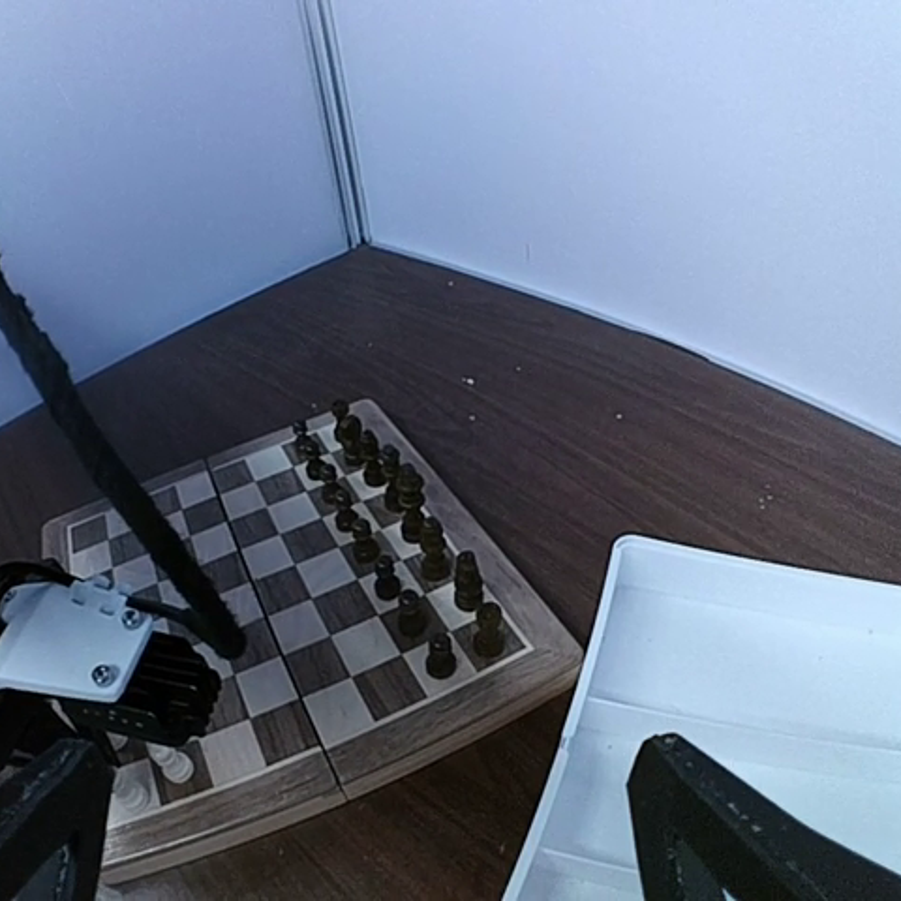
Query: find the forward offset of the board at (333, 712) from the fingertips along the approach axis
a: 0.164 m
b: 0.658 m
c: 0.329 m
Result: a
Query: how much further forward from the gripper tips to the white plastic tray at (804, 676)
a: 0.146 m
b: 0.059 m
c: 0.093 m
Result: a
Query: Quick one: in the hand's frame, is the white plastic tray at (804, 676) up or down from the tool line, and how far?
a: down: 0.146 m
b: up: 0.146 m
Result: a
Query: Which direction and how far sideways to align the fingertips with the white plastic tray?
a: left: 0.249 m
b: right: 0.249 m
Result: b
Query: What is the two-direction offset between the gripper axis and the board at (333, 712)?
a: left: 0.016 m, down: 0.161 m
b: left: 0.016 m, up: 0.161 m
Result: a
